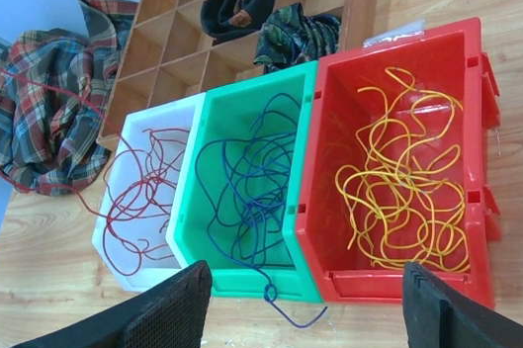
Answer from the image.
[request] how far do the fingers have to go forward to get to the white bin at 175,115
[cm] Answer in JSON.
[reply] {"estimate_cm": 26.4}
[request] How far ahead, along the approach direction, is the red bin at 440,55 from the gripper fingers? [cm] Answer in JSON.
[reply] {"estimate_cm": 19.0}
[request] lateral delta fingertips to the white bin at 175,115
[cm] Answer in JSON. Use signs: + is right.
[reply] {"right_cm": -14.1}
